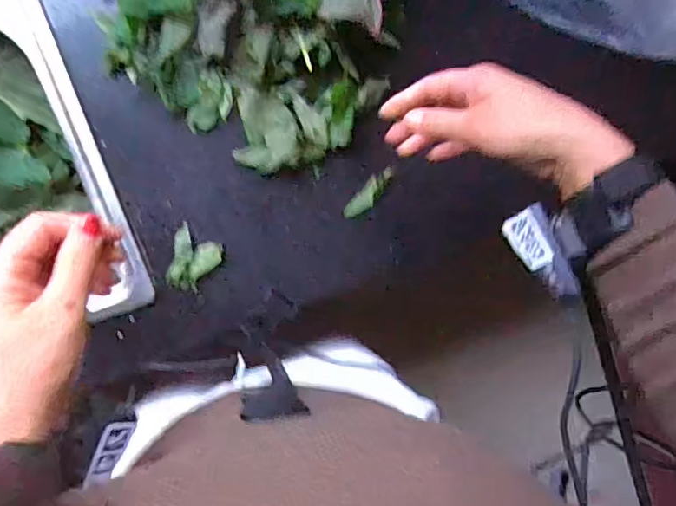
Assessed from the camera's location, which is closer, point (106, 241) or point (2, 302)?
point (2, 302)

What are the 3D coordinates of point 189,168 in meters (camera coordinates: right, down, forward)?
(-0.147, -0.084, 0.519)

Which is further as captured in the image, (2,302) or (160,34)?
(160,34)

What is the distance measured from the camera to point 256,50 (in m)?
0.482

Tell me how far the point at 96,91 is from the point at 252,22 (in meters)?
0.159

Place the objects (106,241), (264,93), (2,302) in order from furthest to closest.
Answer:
(264,93), (106,241), (2,302)

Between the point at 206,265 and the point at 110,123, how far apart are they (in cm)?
16.1

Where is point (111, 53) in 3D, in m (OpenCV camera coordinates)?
(-0.208, -0.184, 0.480)

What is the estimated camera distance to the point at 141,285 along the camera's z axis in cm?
51.8

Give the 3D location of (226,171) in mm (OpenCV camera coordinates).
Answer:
(-113, -83, 529)

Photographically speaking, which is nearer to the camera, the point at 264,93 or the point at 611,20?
the point at 264,93

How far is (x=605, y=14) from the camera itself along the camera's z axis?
0.560 meters

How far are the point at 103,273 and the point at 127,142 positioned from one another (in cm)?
21.1

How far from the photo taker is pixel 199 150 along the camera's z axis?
51.8 centimetres

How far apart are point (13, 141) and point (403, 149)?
409mm

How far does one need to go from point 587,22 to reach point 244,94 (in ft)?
1.231

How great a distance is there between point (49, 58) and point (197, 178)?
0.168 meters

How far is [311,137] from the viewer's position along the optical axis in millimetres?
515

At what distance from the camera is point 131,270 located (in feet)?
1.679

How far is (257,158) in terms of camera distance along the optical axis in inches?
20.27

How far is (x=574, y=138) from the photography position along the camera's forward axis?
1.055 ft

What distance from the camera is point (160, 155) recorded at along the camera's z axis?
0.508 metres

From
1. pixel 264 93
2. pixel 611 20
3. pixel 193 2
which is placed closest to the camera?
pixel 193 2
